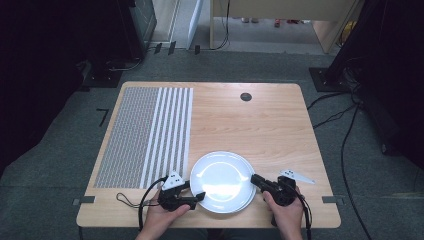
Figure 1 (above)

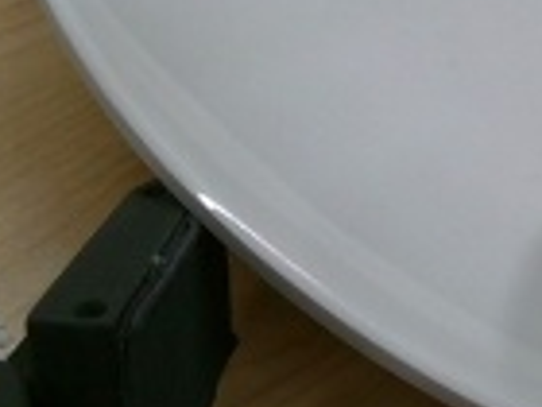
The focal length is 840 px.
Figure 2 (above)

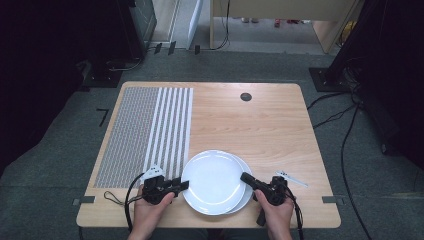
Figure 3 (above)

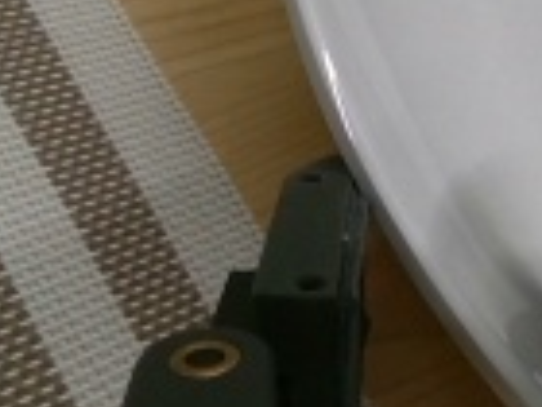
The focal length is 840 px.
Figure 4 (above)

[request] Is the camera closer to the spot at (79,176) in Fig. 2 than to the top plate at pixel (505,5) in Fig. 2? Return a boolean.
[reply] True
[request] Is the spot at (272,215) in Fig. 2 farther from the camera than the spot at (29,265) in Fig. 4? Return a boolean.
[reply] False
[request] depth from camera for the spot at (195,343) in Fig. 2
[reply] About 0.083 metres.
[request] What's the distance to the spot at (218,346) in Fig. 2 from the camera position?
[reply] About 0.091 metres.
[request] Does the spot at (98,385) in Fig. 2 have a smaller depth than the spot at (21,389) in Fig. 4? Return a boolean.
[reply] True
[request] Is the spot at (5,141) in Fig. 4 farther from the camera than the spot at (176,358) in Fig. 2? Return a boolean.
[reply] True
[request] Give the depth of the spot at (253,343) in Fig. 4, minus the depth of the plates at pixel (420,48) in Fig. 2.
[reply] -0.057 metres.
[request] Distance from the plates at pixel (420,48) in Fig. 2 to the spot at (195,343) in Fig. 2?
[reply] About 0.066 metres.
